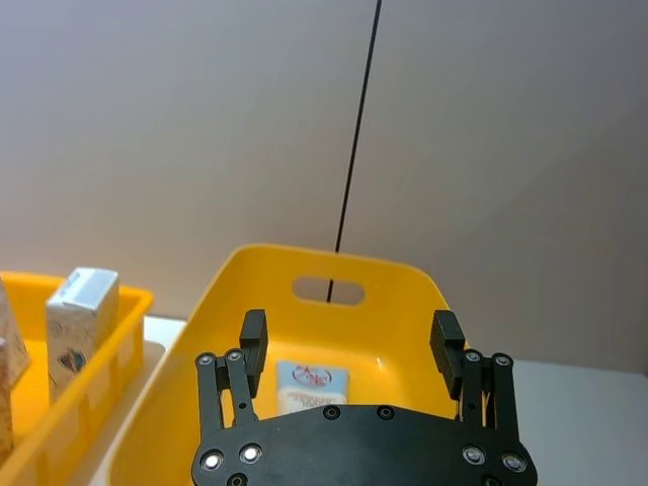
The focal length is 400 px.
Is the spot at (x=253, y=311) nearer to the point the photo was taken from than the spot at (x=306, y=332)? Yes or no? yes
Which sits closer to the camera, the spot at (x=184, y=31) or the spot at (x=64, y=238), in this frame? the spot at (x=184, y=31)
If I'm looking through this camera, how far away is the spot at (x=265, y=389)? 393 millimeters
Can you tell how far the spot at (x=189, y=95) is from the camera? 382 millimeters
